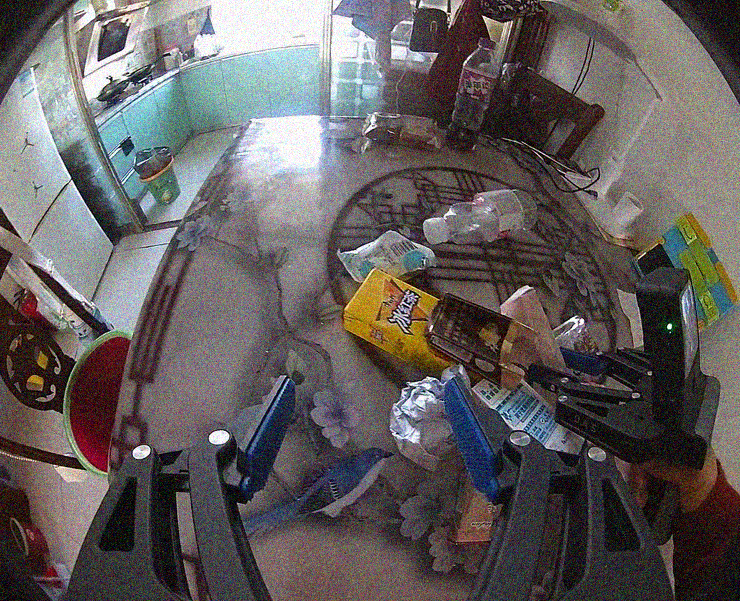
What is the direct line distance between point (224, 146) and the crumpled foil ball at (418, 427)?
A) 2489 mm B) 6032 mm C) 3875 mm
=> A
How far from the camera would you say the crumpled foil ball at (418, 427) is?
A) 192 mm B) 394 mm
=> A
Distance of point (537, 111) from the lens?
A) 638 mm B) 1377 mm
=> A
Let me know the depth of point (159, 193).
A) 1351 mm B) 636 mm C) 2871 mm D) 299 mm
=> A
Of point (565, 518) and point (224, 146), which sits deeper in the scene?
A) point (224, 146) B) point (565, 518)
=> A
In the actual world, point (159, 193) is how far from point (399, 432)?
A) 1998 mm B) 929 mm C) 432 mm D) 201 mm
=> A
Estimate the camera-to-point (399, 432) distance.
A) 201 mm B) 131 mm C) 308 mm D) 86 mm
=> A
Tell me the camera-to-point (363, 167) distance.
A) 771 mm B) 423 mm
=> B
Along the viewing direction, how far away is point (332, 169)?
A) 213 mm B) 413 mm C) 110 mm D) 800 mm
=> B
